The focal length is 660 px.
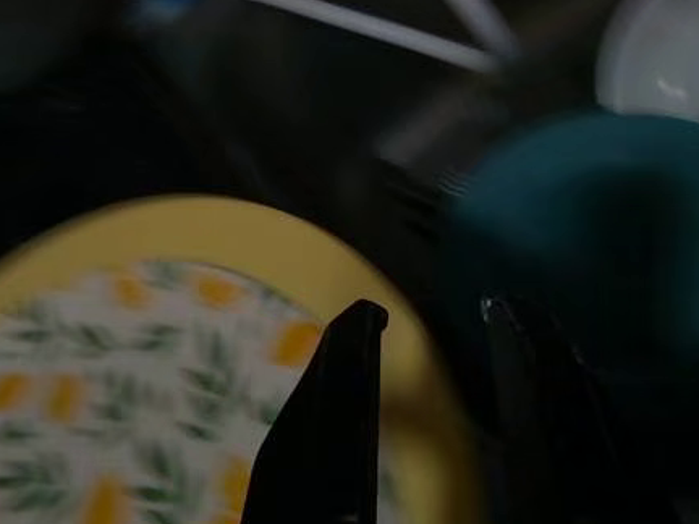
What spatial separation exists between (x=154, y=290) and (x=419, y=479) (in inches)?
4.21

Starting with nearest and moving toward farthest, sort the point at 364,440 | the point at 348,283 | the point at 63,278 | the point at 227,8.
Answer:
1. the point at 364,440
2. the point at 348,283
3. the point at 63,278
4. the point at 227,8

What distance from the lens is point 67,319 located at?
21.2 centimetres

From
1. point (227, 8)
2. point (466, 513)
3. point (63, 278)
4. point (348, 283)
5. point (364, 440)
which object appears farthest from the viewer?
point (227, 8)

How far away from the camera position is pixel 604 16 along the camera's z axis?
0.442 m

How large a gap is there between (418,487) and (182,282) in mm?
101

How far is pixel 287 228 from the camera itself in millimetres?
189

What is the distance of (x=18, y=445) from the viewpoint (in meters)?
0.200

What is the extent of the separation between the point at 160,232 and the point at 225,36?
0.198m

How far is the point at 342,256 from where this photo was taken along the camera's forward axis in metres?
0.178

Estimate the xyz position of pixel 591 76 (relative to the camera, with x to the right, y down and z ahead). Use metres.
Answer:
(0.166, -0.128, 0.442)

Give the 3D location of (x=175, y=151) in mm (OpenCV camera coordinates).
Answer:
(-73, -47, 281)

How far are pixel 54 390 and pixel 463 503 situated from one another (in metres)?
0.130

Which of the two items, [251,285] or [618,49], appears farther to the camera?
[618,49]

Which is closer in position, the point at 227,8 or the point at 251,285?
the point at 251,285

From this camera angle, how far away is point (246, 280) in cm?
19.5

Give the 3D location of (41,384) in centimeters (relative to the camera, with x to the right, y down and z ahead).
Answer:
(-9.3, 3.7, 20.6)

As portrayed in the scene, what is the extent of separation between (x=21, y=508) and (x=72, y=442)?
2.1 centimetres

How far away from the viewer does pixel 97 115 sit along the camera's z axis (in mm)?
306

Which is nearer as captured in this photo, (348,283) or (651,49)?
(348,283)

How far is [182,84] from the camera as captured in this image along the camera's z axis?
1.098 feet

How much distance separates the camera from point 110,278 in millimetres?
213

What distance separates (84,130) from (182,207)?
122 millimetres
